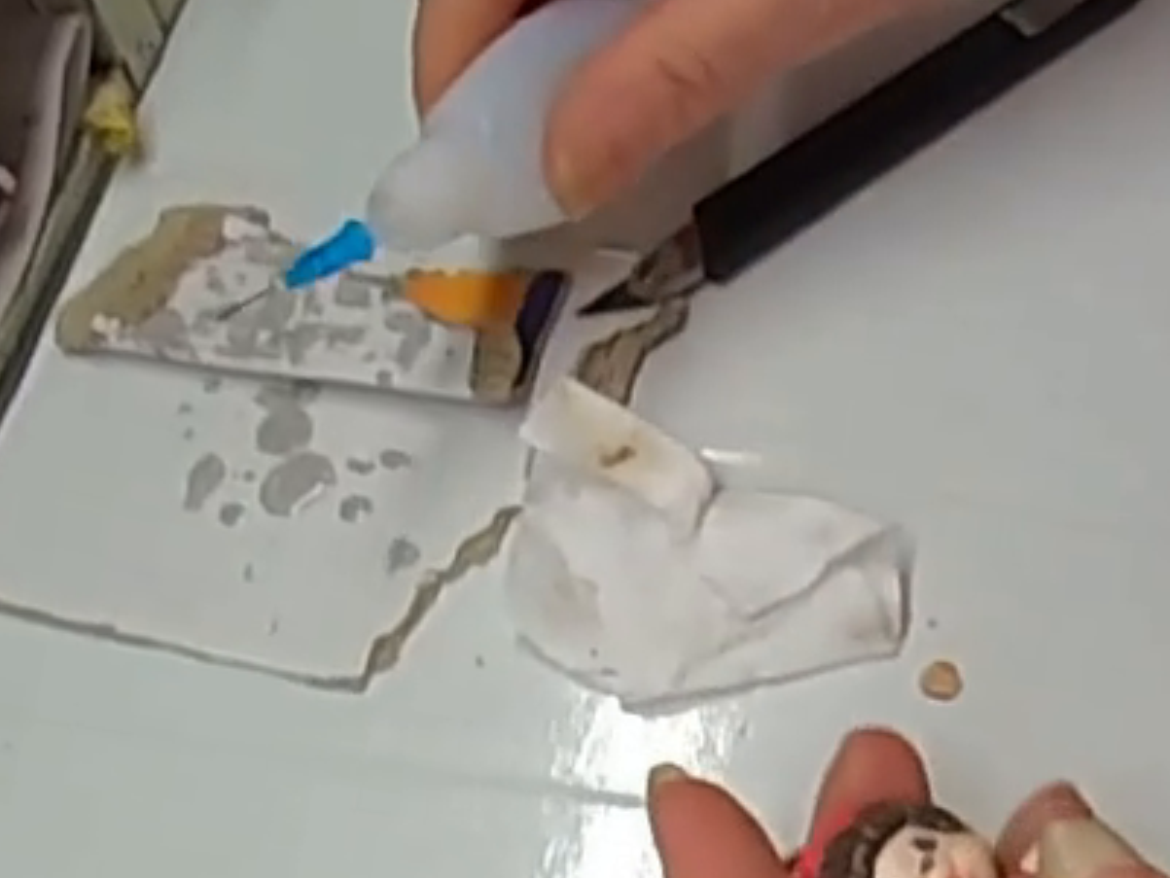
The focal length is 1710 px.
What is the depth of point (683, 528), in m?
0.28
